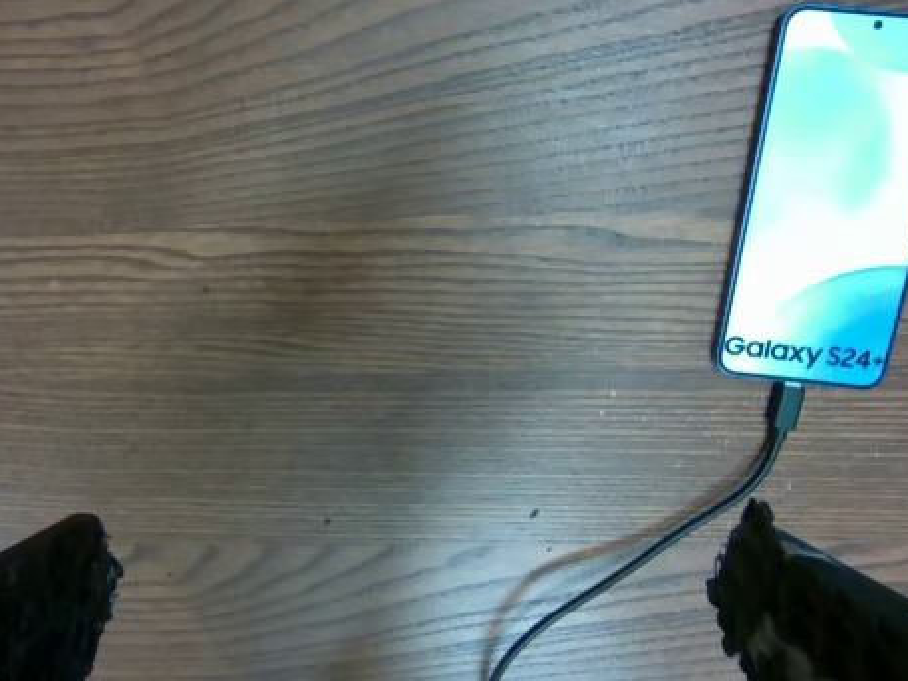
Which way must you shift to be aligned with the phone at pixel (869, 64): left or right? Answer: Right!
From the camera, how far is the phone at pixel (869, 64) (metres)? Answer: Its depth is about 0.263 m.
